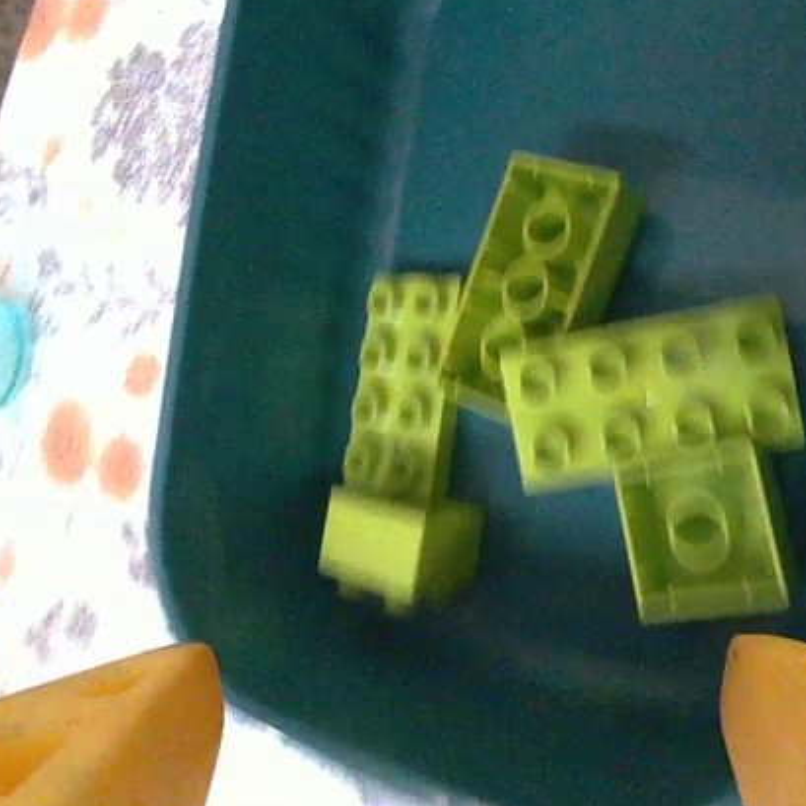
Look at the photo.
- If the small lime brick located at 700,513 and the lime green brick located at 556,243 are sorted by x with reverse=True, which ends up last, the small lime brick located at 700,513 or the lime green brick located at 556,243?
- the lime green brick
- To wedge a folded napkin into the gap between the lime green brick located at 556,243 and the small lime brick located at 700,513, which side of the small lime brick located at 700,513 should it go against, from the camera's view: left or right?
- left
